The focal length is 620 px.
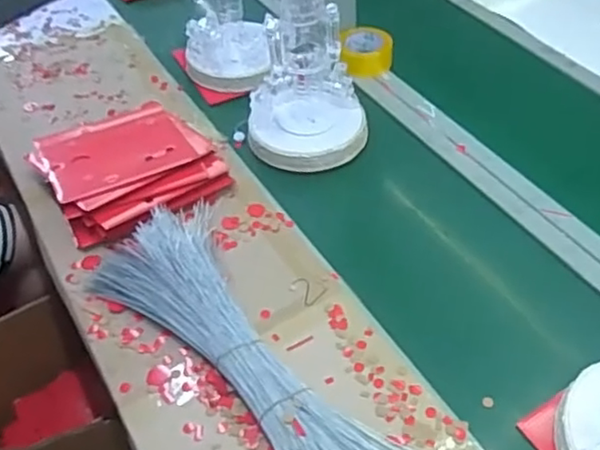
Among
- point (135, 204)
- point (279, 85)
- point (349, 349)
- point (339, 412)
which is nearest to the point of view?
point (339, 412)

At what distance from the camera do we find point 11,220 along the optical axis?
4.421 ft

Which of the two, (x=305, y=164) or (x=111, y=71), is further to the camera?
(x=111, y=71)

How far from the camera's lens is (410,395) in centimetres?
77.5

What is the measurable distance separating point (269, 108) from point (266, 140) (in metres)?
0.057

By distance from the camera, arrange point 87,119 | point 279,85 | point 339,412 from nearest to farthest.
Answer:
point 339,412 < point 279,85 < point 87,119

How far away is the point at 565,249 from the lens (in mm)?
968

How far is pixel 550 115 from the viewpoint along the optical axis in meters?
1.273

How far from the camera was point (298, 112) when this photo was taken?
113.0 centimetres

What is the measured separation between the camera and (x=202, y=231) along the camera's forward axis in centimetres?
96.5

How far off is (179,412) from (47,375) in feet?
2.506

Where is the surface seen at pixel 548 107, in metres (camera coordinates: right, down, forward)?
(0.528, -0.249, 1.271)

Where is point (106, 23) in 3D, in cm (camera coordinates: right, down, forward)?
(-42.6, -45.3, 149.8)

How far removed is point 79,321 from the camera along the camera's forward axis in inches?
35.68

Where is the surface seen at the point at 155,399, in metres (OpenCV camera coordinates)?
(-0.177, 0.221, 0.806)

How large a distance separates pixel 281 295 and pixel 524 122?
722mm

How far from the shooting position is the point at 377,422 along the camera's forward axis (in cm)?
75.5

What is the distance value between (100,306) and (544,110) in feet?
3.105

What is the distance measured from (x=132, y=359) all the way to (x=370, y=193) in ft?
1.753

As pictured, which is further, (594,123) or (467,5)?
(467,5)

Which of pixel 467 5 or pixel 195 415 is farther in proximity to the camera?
pixel 467 5

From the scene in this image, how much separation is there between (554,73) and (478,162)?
34.9 cm

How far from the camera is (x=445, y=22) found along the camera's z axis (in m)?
1.463
